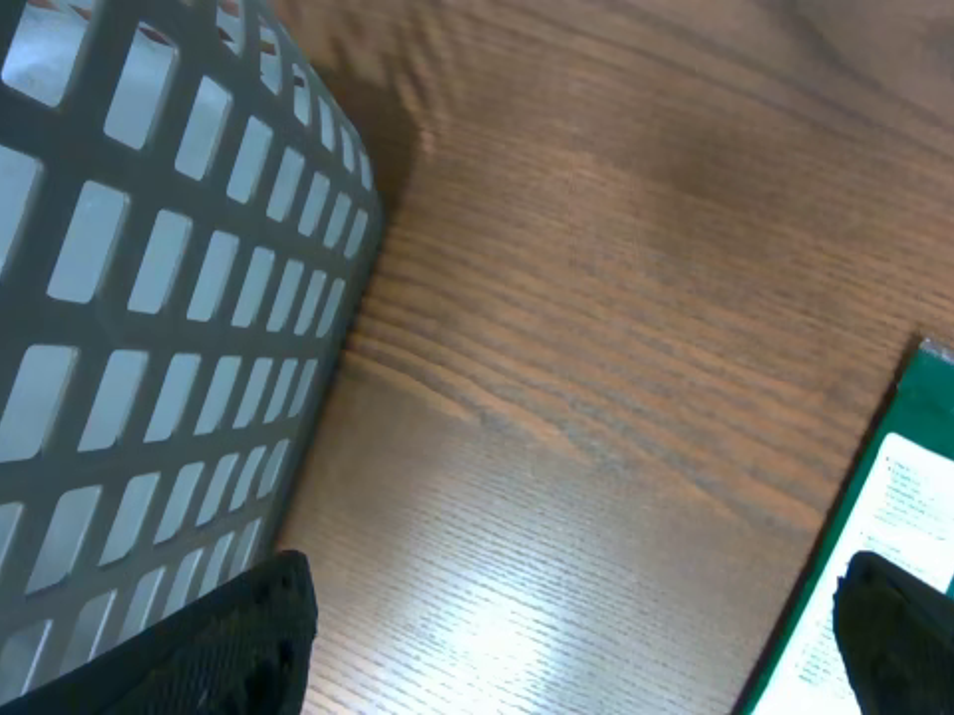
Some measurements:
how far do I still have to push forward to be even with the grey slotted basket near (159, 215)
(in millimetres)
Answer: 84
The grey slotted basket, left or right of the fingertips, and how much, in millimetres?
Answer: left: 100
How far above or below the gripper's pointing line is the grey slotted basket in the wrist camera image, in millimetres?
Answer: up: 35
